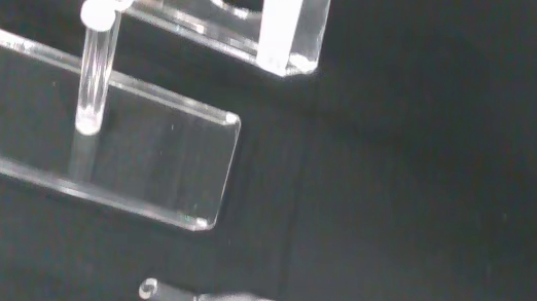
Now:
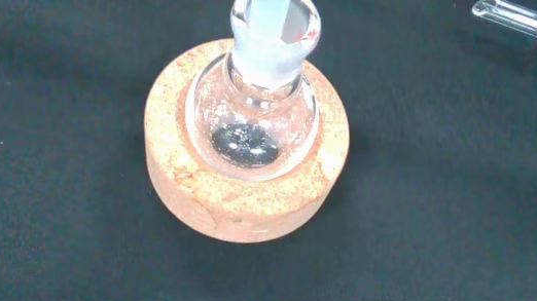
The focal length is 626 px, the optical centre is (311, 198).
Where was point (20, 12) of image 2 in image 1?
out of view
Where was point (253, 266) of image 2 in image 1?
out of view
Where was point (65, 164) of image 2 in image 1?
out of view
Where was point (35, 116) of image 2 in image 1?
out of view
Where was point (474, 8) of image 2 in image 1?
[141, 287]
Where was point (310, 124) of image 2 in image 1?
out of view
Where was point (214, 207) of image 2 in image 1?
out of view
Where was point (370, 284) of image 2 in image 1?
out of view
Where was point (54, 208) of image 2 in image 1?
out of view
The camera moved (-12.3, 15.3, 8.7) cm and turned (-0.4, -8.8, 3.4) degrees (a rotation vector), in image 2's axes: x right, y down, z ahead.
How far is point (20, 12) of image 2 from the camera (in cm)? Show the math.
Same point in image 1: out of view, so can't triangulate
Depth: about 26.8 cm
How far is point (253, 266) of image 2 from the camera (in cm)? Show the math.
Same point in image 1: out of view, so can't triangulate
Depth: about 24.7 cm
